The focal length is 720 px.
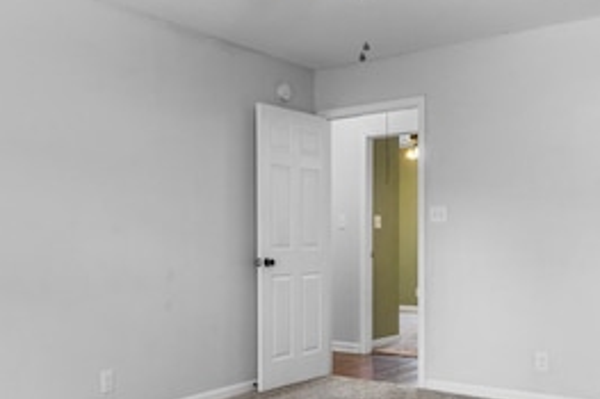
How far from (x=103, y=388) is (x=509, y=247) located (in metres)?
2.73

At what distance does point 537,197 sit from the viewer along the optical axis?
471 centimetres

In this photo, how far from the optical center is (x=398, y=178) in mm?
7646

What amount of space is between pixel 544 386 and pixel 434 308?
2.86 ft

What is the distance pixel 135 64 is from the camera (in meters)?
4.30

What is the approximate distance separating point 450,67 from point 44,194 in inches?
114

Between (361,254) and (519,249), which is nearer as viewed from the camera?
(519,249)

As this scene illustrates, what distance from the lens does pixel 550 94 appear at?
184 inches

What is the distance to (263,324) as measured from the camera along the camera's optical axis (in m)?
4.93

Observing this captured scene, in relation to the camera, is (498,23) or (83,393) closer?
(83,393)

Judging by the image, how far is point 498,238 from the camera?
483 cm

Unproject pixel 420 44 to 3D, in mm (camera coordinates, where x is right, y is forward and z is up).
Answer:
(830, 5070, 1067)

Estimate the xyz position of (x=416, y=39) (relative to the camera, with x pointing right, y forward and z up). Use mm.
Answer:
(780, 4951, 1073)

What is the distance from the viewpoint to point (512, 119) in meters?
4.83

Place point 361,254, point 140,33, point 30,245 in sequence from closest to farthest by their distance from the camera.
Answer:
point 30,245
point 140,33
point 361,254

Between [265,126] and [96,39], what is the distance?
1.39 meters

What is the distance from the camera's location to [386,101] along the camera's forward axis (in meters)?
5.39

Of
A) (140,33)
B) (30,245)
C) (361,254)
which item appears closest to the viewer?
(30,245)

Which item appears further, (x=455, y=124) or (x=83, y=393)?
(x=455, y=124)

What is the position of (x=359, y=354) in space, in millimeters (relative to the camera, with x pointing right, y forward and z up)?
(541, 6597, -1446)

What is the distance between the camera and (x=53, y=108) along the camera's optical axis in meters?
3.81

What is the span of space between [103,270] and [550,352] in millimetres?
2833

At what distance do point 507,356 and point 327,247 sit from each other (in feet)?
5.22
